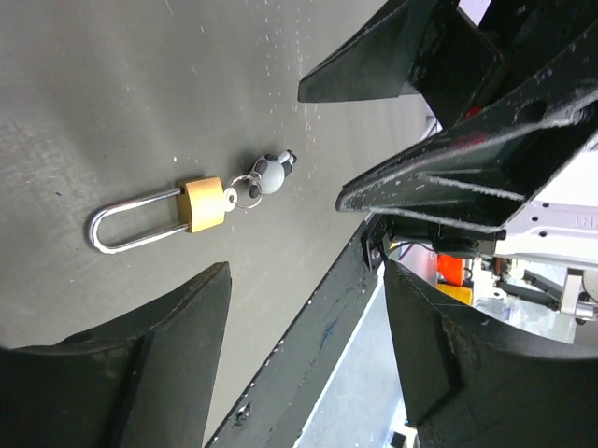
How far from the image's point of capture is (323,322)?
0.398m

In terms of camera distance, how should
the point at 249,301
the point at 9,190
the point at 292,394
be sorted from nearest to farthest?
the point at 9,190 < the point at 249,301 < the point at 292,394

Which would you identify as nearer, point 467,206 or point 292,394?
point 467,206

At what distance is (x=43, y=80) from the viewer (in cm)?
14.7

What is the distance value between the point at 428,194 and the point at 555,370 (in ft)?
0.402

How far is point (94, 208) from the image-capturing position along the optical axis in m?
0.172

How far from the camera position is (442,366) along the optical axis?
0.084 m

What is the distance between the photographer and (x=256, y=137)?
268 millimetres

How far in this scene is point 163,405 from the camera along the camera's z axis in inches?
3.24

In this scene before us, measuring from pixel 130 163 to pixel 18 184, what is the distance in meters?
0.050

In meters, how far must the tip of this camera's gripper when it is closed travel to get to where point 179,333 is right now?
0.066

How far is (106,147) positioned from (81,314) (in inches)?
3.18

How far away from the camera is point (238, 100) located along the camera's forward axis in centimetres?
24.7

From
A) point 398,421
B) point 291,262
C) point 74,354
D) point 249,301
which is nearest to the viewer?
point 74,354

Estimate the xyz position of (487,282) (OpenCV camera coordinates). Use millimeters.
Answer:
(711, 224, 1407)

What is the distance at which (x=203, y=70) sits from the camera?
0.217m

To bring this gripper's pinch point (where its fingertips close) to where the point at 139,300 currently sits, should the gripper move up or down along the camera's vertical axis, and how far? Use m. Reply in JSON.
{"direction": "down", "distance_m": 0.022}

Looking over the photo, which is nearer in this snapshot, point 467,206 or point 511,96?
point 511,96

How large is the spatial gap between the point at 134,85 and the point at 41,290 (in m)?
0.105

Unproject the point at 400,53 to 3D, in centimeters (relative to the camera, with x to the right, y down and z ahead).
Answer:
(5.3, -9.3, 19.8)

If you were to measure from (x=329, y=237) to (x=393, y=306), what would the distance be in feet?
0.863

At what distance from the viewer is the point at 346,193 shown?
0.508ft

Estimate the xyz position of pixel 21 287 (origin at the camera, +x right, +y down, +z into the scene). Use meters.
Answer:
(-0.117, 0.026, 0.150)

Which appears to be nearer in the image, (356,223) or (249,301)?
(249,301)

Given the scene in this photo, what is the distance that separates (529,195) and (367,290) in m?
0.363

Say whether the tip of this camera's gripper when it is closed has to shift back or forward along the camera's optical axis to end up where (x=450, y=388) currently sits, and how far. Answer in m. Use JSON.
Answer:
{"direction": "back", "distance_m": 0.070}

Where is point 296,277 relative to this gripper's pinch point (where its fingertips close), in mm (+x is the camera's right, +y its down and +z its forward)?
(-8, 31, 194)
